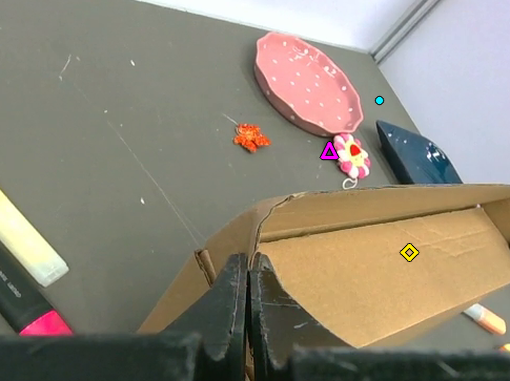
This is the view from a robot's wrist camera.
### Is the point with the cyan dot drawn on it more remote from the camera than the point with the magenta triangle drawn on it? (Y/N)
Y

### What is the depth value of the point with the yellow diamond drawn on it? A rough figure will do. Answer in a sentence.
The depth of the point with the yellow diamond drawn on it is 237 mm.

